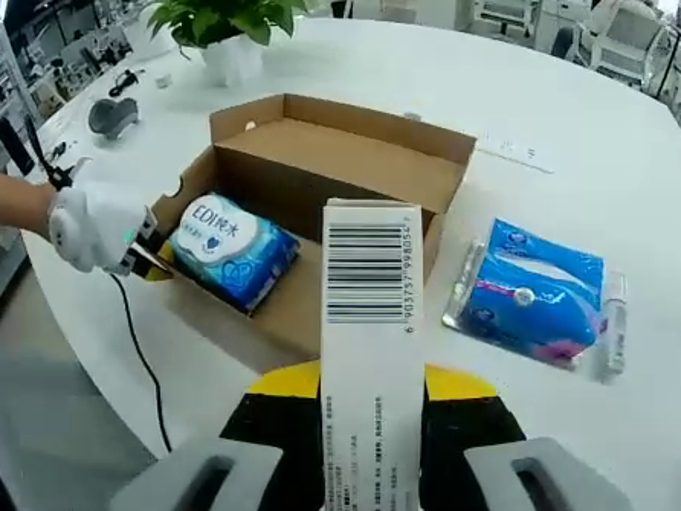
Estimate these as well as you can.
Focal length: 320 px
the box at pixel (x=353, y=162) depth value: 13.5 inches
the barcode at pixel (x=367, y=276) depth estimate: 3.4 inches
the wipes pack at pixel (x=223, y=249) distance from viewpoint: 12.1 inches
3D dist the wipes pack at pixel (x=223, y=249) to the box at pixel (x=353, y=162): 6.6 inches
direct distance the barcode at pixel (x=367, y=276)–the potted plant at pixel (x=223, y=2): 27.7 inches
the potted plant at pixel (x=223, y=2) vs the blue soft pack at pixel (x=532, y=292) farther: The potted plant
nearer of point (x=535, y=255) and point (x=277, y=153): Point (x=535, y=255)
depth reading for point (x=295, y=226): 14.9 inches
